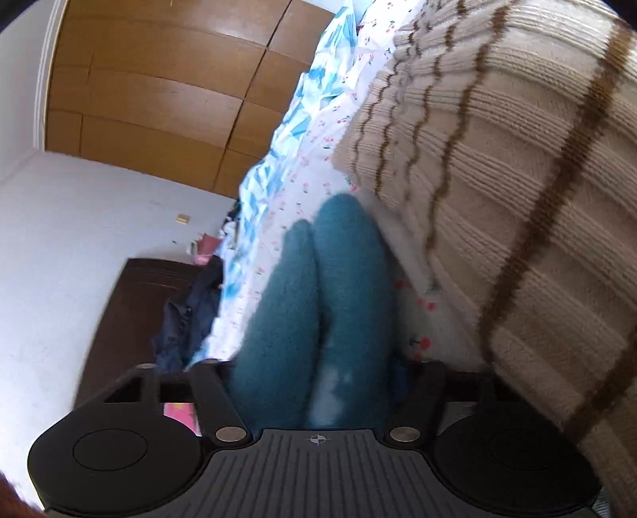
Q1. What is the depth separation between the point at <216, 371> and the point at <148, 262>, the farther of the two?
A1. 139.2 centimeters

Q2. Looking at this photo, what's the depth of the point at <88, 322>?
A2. 115.9 centimeters

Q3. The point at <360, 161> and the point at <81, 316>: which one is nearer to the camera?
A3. the point at <360, 161>

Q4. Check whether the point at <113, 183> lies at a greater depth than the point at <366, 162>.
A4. yes

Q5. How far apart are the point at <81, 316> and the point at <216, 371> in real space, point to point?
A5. 159.9 centimeters

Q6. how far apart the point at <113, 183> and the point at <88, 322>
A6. 126.5 centimeters

